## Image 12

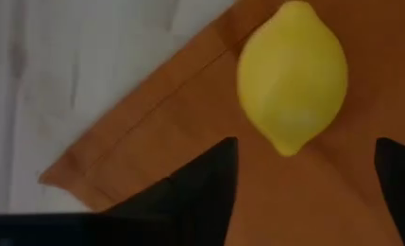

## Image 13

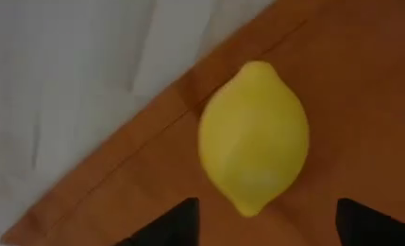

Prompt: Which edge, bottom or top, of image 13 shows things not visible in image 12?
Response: top

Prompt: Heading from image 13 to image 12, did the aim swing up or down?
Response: down

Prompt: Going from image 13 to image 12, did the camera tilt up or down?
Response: down

